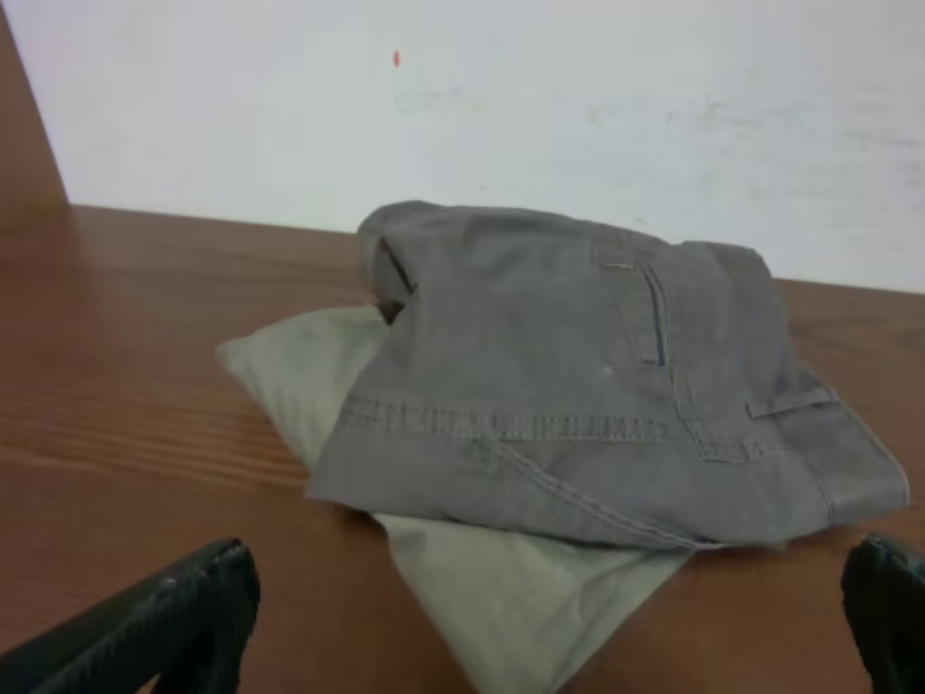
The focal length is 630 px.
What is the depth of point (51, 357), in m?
0.412
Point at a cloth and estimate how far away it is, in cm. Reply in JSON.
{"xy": [584, 405], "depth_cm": 25.7}
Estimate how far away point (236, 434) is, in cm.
36.2
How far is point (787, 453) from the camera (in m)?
0.282
